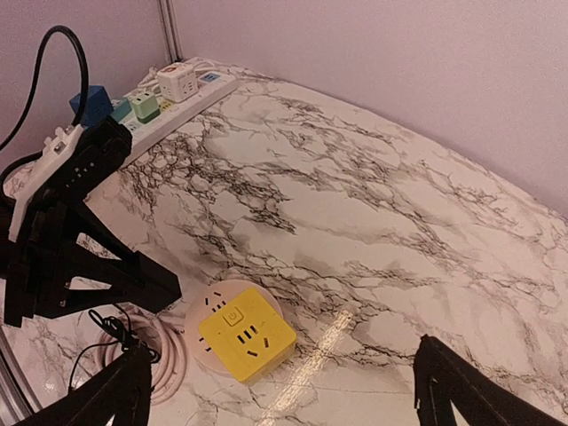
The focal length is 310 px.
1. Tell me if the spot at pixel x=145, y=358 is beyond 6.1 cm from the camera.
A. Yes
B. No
A
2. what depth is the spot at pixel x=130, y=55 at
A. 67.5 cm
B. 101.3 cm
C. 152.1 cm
A
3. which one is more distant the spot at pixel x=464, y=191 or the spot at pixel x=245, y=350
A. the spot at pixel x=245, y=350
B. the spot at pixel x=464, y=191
B
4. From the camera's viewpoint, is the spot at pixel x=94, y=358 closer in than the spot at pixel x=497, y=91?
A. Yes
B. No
A
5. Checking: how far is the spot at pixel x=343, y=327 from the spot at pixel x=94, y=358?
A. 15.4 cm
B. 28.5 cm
B
